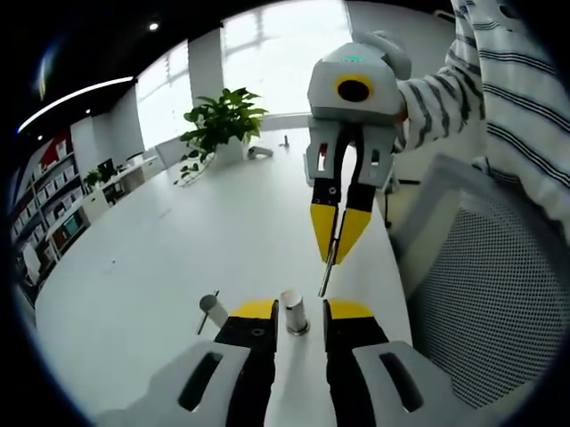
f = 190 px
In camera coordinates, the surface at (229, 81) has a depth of 201.1 centimetres.
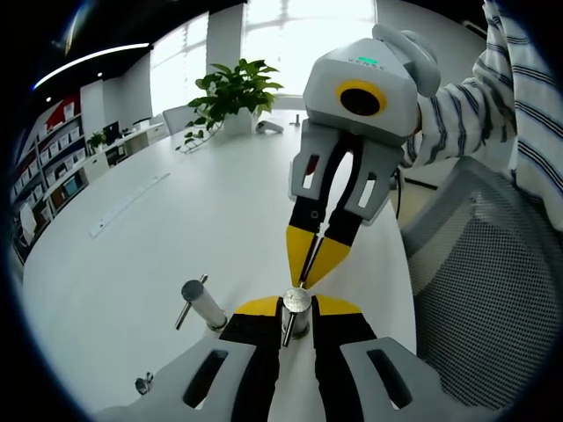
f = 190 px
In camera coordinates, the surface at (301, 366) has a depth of 12.3 centimetres.
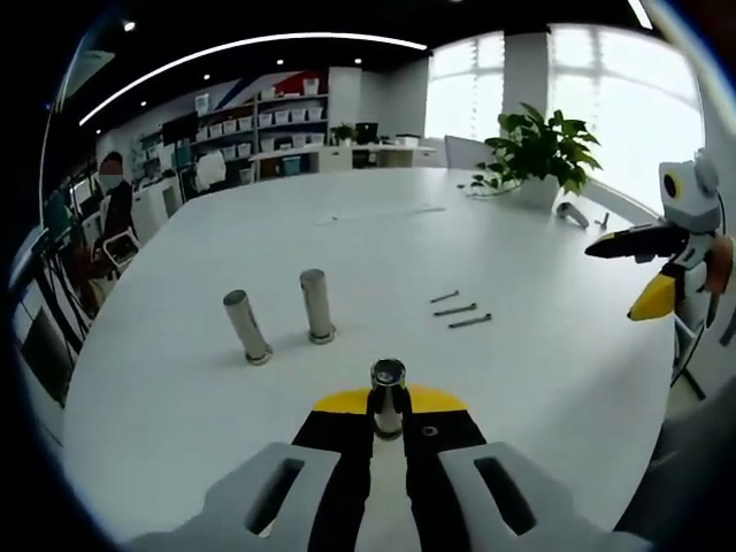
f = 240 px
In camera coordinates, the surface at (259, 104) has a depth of 352.9 centimetres.
